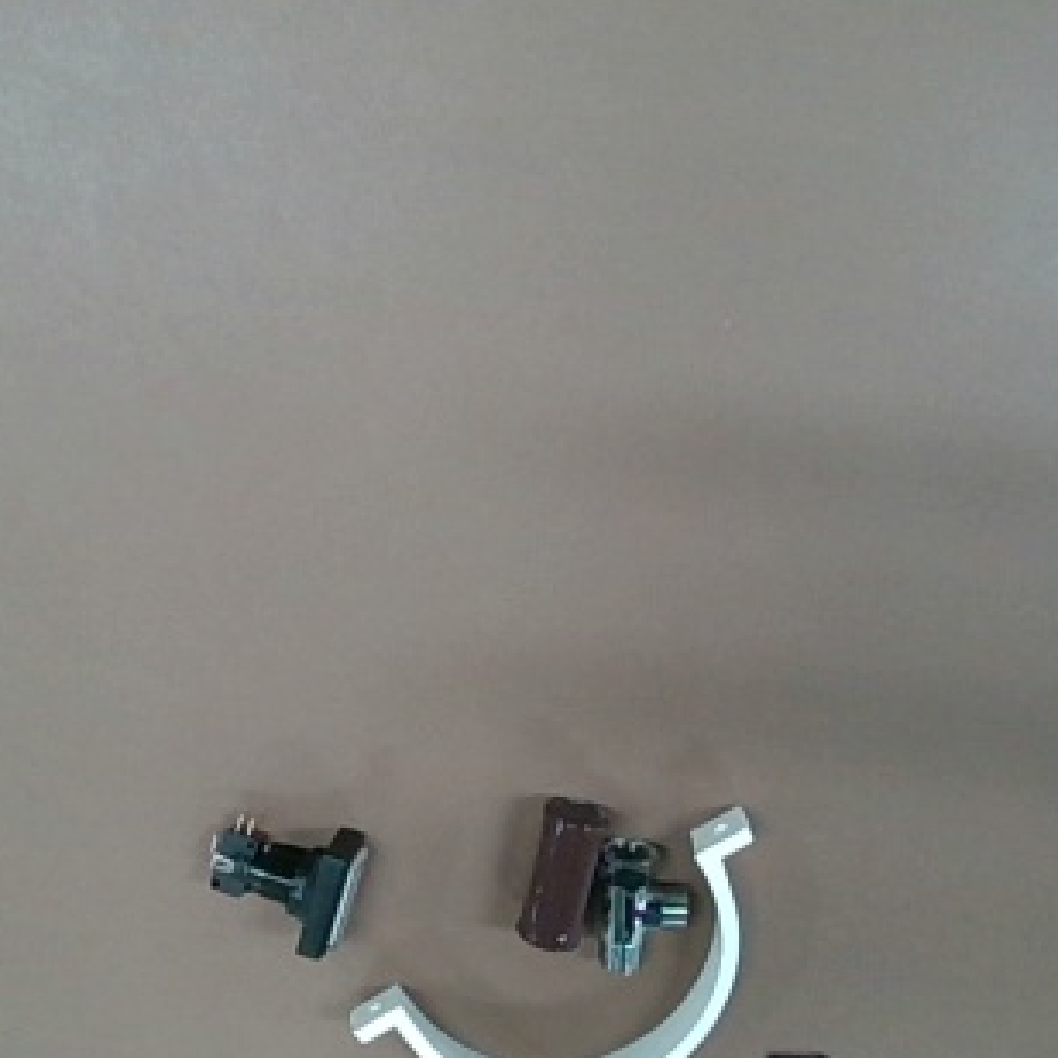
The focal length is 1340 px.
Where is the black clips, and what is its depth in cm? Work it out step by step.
Position in the image: (290, 877)
Opposite edges: (210, 882), (354, 896)
Span in the image = √((354 - 210)² + (896 - 882)²) = 145 px
Physical span ≈ 6.4 cm
Distance from the camera = focal length · physical span / span in the image = 1340 · 6.4 / 145 = 59.1 cm
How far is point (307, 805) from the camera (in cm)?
58.7
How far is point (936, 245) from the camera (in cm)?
52.5
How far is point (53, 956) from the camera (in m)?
0.61
